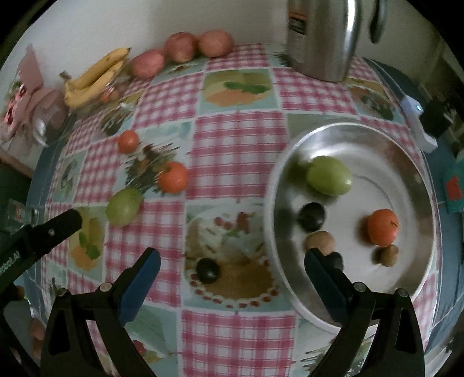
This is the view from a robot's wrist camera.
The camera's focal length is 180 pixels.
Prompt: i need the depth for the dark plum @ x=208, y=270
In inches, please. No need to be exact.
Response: Approximately 6 inches

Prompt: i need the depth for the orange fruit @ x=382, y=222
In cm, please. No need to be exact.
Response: Approximately 13 centimetres

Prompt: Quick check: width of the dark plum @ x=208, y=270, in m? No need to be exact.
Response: Approximately 0.02 metres

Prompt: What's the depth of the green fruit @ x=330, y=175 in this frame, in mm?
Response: Approximately 147 millimetres

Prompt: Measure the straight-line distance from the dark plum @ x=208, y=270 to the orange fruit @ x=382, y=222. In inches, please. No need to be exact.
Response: Approximately 7 inches

